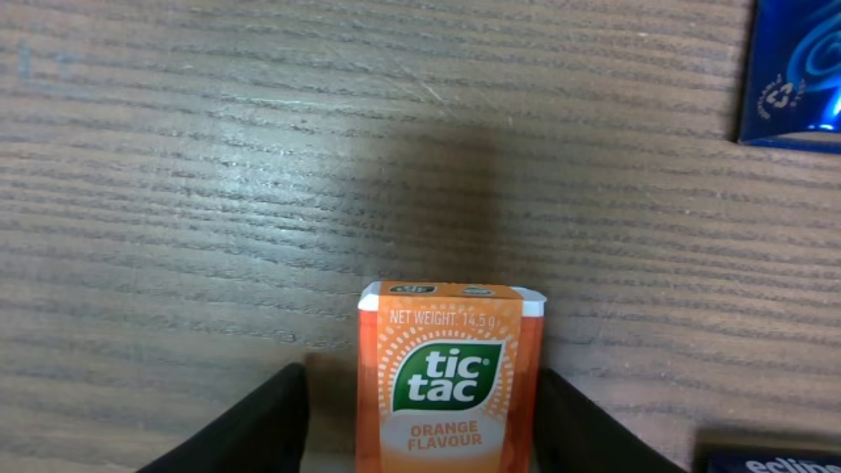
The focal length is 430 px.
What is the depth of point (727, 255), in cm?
10.4
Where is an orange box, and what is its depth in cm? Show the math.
Location: (451, 335)
Endpoints: (357, 376), (535, 380)
Size in pixels = sqrt((535 - 357)^2 + (380 - 376)^2) = 178 px
True size ≈ 3.6 cm
Distance from the camera = focal length * true size / size in pixels = 430 * 3.6 / 178 = 8.7 cm
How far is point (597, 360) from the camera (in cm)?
10.4
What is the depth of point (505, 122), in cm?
9.7
